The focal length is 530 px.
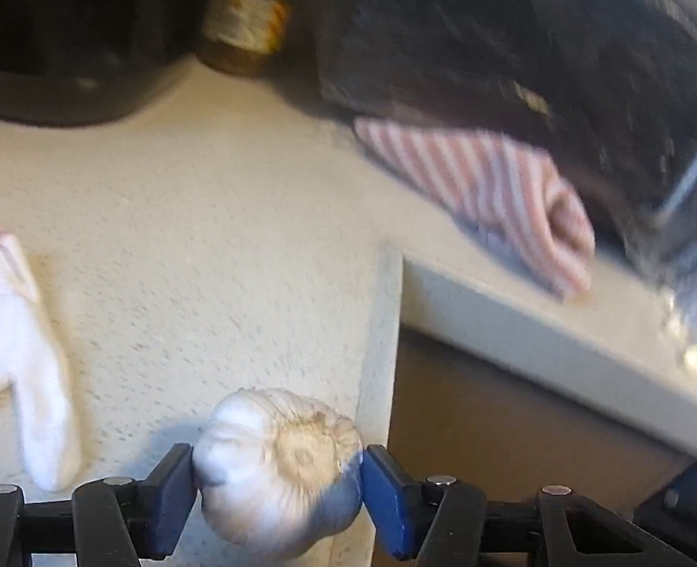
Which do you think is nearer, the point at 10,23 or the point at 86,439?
the point at 86,439

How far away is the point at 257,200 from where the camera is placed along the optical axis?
0.337 meters

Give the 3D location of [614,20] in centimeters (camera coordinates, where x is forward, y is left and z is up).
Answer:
(35.4, -22.4, 21.7)

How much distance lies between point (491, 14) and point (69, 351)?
393mm

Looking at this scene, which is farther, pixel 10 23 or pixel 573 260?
pixel 573 260

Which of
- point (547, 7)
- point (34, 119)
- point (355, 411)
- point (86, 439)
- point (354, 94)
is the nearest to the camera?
point (86, 439)

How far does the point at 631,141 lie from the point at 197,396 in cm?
42.5

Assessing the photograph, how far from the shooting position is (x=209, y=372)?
0.220 meters

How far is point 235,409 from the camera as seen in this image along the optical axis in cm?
14.2

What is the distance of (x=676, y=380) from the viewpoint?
1.313 feet

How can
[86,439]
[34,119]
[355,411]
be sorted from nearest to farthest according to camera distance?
[86,439] < [355,411] < [34,119]

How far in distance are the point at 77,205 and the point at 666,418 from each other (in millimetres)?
493

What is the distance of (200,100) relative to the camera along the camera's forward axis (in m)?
0.431

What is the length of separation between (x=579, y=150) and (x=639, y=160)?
0.204ft

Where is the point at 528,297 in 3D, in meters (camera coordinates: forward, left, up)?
(0.380, -0.135, -0.008)

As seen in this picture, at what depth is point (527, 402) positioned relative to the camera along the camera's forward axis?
42.8 centimetres

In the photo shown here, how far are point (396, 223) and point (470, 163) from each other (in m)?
0.089

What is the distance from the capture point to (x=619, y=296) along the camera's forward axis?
0.464 meters

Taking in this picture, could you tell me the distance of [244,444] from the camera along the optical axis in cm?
13.1

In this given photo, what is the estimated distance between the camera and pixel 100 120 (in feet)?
1.106

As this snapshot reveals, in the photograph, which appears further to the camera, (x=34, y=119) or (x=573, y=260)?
(x=573, y=260)

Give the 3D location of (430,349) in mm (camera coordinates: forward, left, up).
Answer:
(410, -65, -51)

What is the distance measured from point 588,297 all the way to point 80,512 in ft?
1.434
